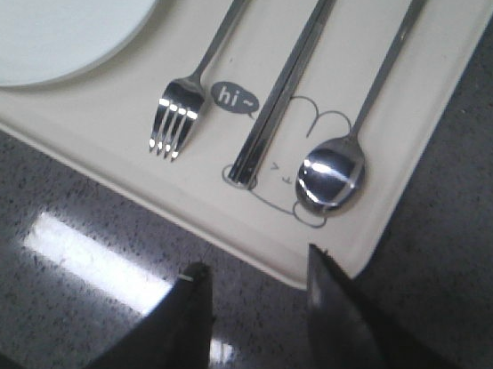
Measure how far the fork is from the gripper's fingertips. Measure in m.
0.163
Measure how far the spoon is from the gripper's fingertips. Measure in m.
0.141
Measure how far the white plate near 45,24 is from the gripper's fingertips. Measure in m.
0.243
